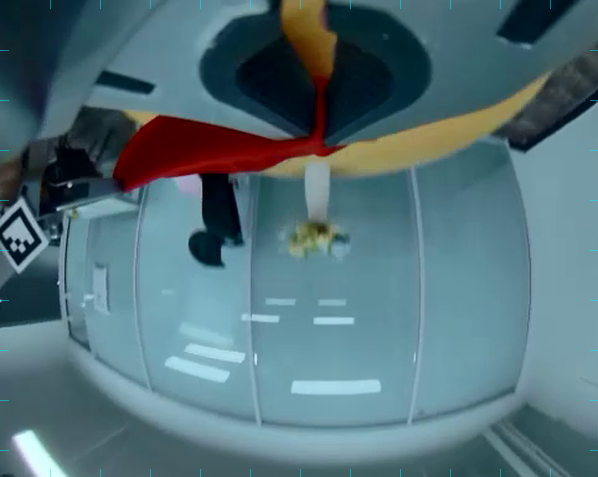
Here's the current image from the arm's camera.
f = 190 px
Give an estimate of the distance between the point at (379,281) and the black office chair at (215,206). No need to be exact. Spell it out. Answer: Ninety-eight centimetres.
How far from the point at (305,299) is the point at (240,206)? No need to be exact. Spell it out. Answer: Seventy-five centimetres.
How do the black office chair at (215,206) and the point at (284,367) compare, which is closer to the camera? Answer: The black office chair at (215,206).
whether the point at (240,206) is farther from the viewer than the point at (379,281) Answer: Yes.
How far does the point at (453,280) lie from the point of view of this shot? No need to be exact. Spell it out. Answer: Ninety-seven centimetres.
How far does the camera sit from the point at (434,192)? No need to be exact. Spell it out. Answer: One hundred seven centimetres.
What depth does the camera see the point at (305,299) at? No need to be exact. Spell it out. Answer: One hundred twelve centimetres.
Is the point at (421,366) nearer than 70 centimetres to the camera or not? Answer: No.
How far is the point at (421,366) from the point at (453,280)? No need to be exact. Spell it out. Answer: Sixty-two centimetres.
